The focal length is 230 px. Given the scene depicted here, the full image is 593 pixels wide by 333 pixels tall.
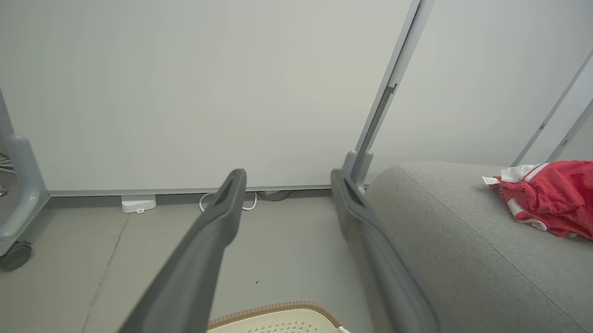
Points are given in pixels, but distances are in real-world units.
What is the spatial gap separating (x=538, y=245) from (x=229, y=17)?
0.739 m

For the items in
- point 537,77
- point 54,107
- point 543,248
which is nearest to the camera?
point 543,248

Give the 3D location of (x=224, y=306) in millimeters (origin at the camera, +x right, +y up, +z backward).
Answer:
(-162, -331, -502)

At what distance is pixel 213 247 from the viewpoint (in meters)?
0.070

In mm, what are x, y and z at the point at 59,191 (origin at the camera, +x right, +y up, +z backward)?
(-634, -84, -574)

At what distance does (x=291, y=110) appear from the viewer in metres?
0.676

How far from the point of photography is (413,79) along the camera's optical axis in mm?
754

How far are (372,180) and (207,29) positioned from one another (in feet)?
2.616

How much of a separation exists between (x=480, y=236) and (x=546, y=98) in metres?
1.218

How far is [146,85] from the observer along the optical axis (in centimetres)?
51.9

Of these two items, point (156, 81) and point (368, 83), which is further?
point (368, 83)

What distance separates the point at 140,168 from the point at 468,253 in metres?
0.778

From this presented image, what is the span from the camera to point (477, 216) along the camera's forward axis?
412 mm

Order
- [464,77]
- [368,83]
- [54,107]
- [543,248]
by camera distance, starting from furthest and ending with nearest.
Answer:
1. [464,77]
2. [368,83]
3. [54,107]
4. [543,248]

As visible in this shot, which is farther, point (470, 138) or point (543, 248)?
point (470, 138)

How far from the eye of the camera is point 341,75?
2.192 ft

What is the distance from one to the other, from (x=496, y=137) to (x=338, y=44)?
101.7 cm

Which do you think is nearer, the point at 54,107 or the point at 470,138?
the point at 54,107

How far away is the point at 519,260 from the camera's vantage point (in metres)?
0.335

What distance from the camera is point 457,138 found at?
99.3cm

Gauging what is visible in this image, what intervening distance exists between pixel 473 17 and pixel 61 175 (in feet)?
4.219

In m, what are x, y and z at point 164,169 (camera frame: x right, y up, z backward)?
(-0.379, -0.028, -0.642)

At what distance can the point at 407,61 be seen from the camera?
71.0 centimetres
